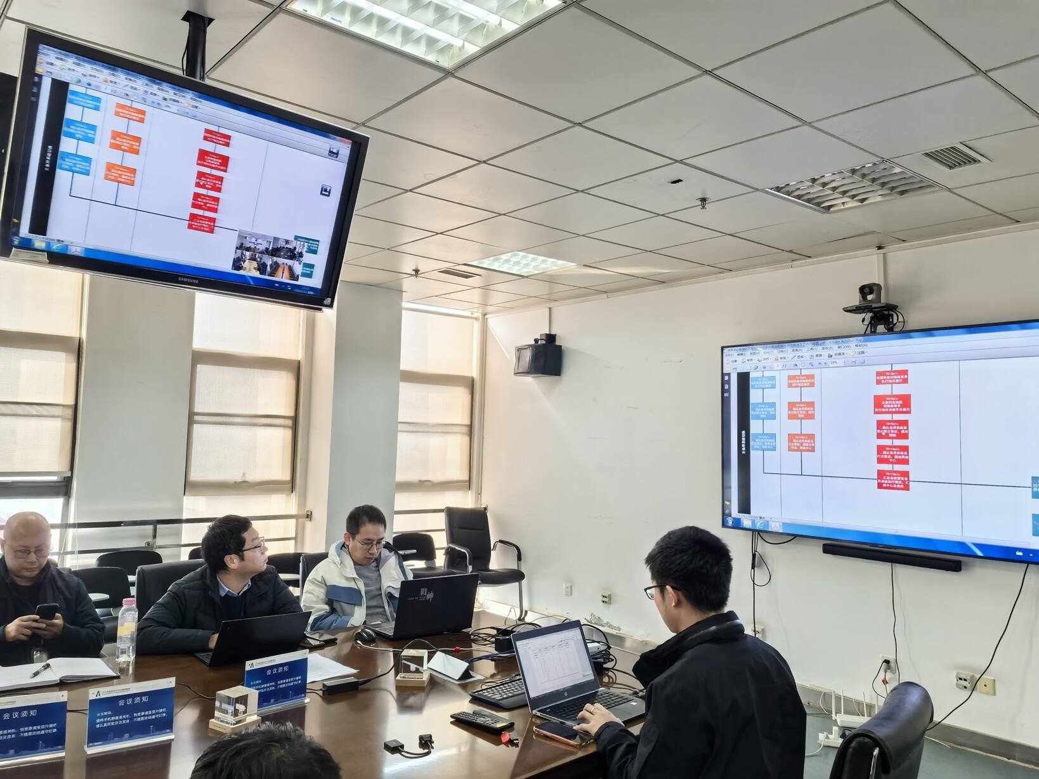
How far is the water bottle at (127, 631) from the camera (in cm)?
281.2
